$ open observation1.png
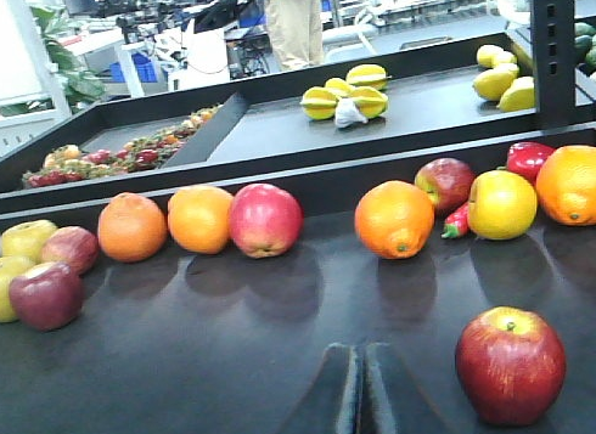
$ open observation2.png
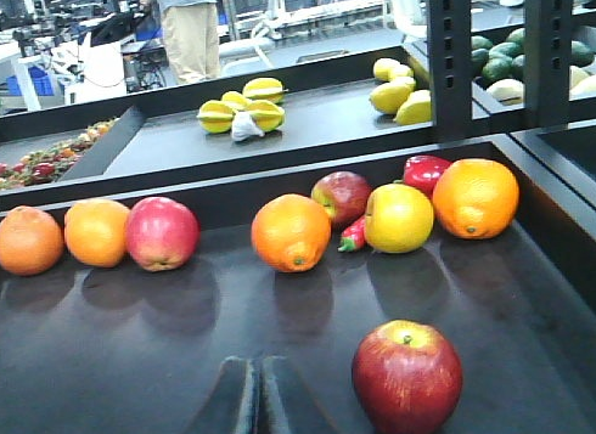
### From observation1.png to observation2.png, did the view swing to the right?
yes

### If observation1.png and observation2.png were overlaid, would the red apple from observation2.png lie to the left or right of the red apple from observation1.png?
left

